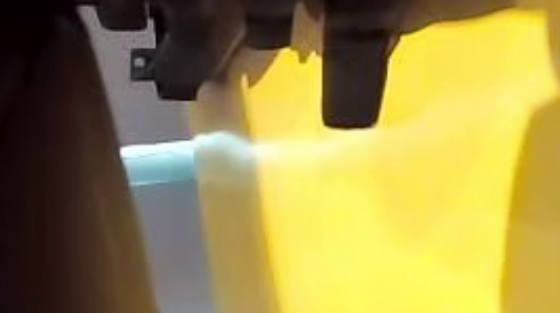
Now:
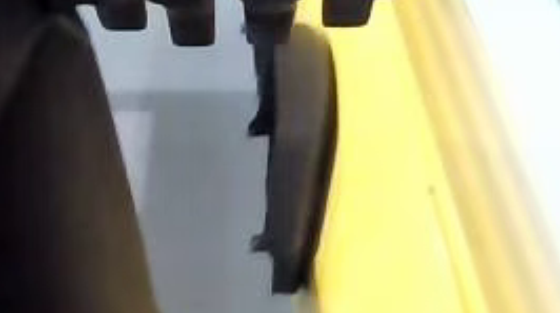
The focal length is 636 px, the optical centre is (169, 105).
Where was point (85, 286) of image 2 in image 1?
on the gripper
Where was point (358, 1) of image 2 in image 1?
on the gripper
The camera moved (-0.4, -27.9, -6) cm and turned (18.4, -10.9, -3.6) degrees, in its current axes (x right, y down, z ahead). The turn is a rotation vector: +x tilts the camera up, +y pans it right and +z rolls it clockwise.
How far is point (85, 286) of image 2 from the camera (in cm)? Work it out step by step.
Match in image 1: it moves with the camera, so can't triangulate
Estimated depth ≈ 6.3 cm
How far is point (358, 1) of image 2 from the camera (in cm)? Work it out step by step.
Match in image 1: it moves with the camera, so can't triangulate
Estimated depth ≈ 12.9 cm
